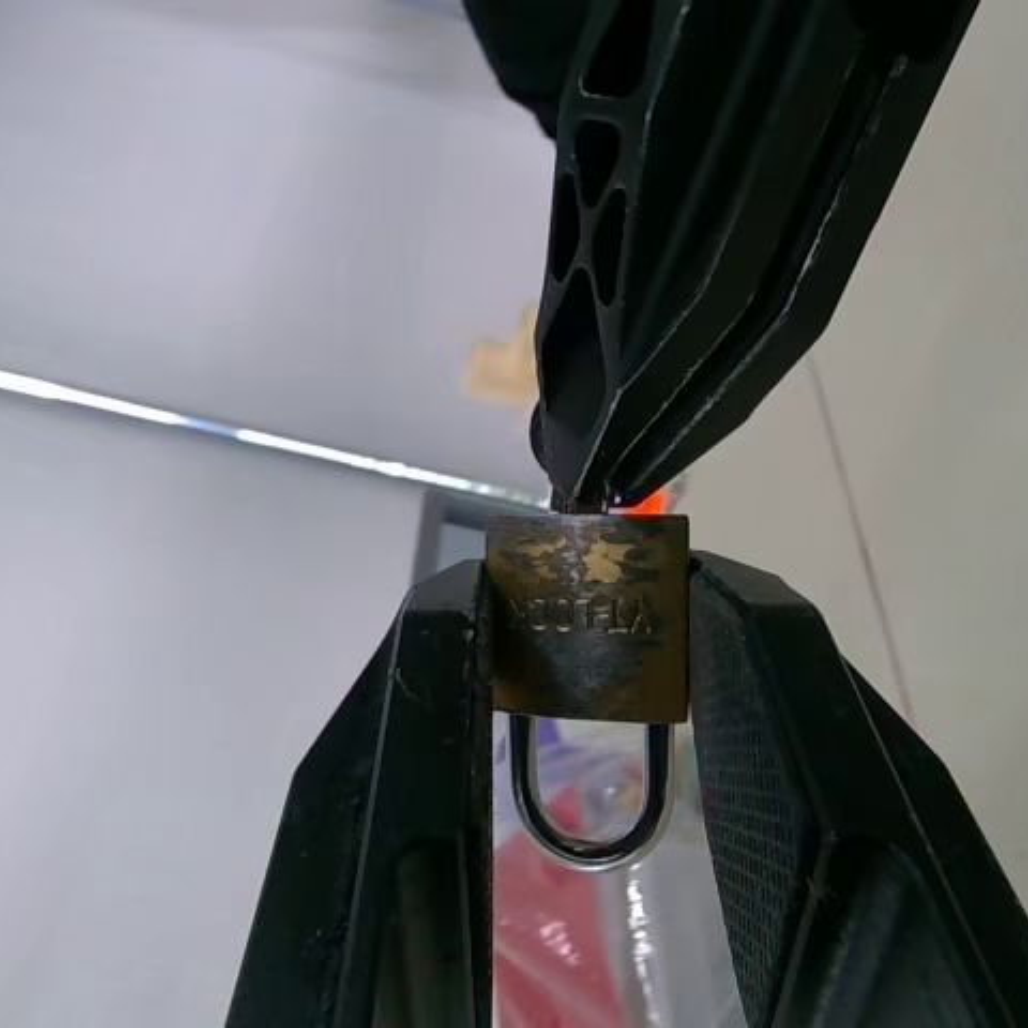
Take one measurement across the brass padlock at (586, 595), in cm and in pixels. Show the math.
Actual size ≈ 2.3 cm
Endpoints: (585, 717), (588, 514)
Size in the image = sqrt((588 - 585)^2 + (717 - 514)^2) = 203 px
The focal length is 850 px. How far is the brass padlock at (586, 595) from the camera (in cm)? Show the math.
Depth = focal length * actual size / size in the image = 850 * 2.3 / 203 = 9.6 cm
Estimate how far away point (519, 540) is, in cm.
9.9
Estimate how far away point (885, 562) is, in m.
0.297
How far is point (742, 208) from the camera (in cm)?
7.3
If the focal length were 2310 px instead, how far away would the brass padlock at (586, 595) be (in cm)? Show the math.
Depth = focal length * actual size / size in the image = 2310 * 2.3 / 203 = 26.2 cm
